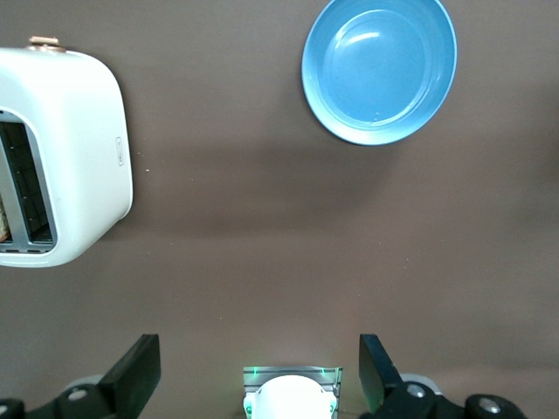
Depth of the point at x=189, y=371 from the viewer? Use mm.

Approx. 654 millimetres

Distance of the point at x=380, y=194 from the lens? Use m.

Approx. 0.524 metres

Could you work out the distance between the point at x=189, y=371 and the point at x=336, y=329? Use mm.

Approx. 298 millimetres

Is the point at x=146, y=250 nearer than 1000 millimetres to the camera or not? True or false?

True

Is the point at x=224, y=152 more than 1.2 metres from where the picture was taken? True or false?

False

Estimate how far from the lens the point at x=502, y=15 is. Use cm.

Approx. 43.3 centimetres

